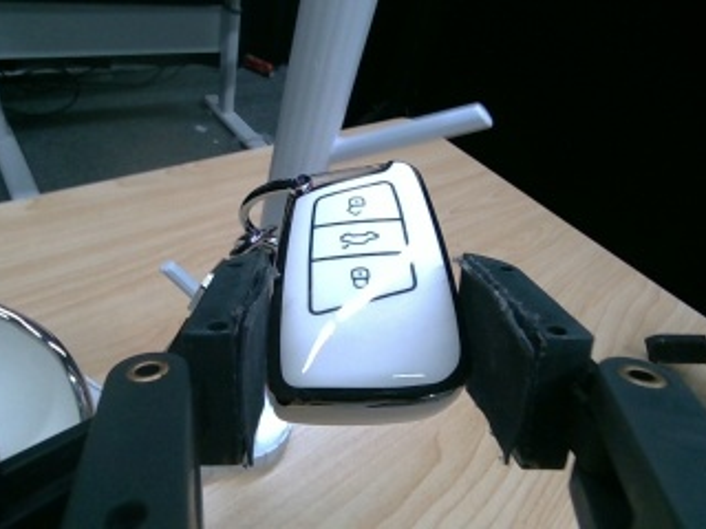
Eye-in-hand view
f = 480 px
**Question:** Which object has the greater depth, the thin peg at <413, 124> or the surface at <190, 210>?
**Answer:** The surface at <190, 210>

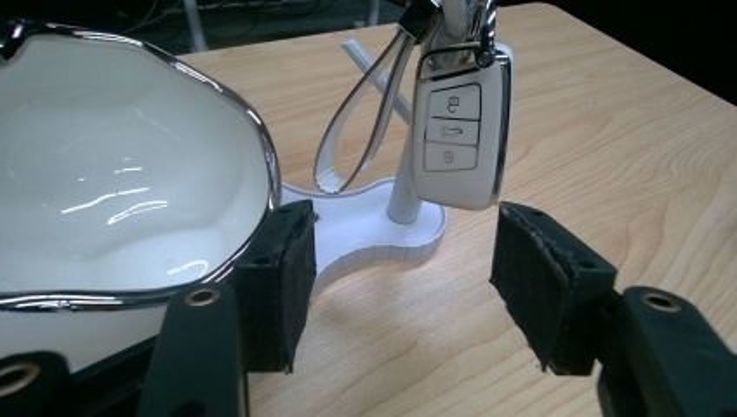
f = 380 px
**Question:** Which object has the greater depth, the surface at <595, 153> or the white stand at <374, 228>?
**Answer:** The surface at <595, 153>

